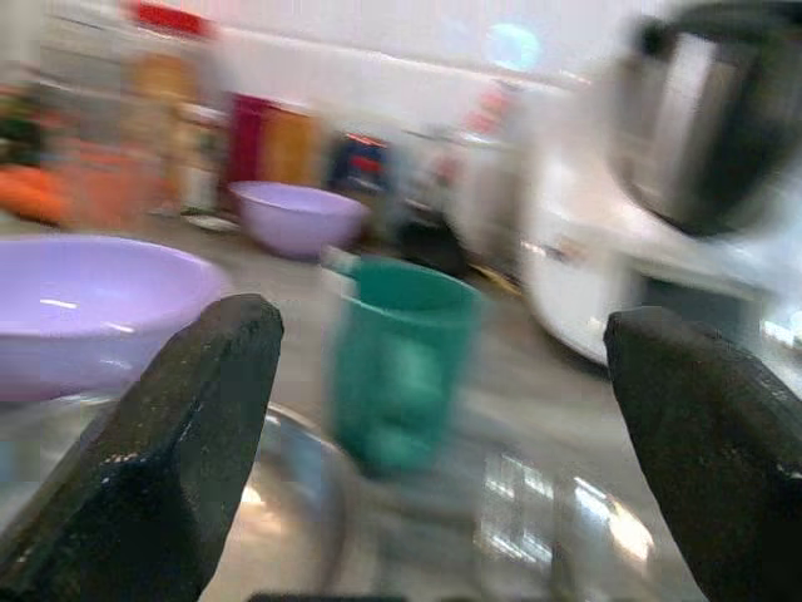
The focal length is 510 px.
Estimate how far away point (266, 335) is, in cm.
9.0
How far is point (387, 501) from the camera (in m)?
0.22
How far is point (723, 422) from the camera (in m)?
0.07
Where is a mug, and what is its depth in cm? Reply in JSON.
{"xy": [401, 359], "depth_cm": 22.8}
